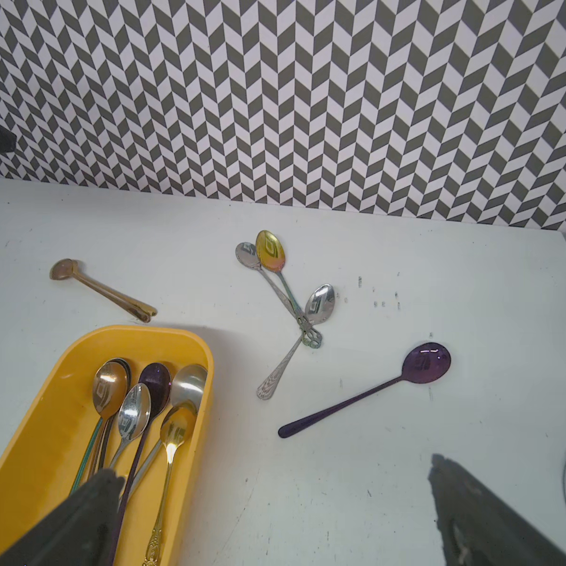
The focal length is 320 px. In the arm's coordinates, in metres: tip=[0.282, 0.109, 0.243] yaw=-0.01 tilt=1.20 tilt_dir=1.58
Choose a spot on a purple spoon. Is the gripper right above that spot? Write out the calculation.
Purple spoon: at (363, 393)
Where the gripper would land: (265, 558)
Offset right in the picture ≈ 0.114 m
Offset up in the picture ≈ 0.136 m
Picture right, in the arm's axes = (cos(yaw), sin(yaw)) = (cos(-0.01), sin(-0.01)) = (1.000, -0.010)
Picture up, in the arm's axes = (-sin(yaw), cos(yaw)) = (0.010, 1.000)
Move = offset right * picture right + offset up * picture up = 0.114 * (1.000, -0.010) + 0.136 * (0.010, 1.000) = (0.115, 0.135) m
Goal = tip + move = (0.282, 0.109) + (0.115, 0.135) = (0.397, 0.244) m
Distance to move = sqrt(0.115^2 + 0.135^2) = 0.177 m
Lined up (within 0.02 m)? 0.177 >= 0.02, so no
